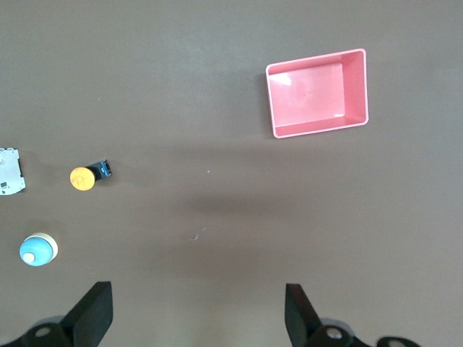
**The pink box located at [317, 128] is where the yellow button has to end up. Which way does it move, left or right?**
right

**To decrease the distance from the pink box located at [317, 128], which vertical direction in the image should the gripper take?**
up

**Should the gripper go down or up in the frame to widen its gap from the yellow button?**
down

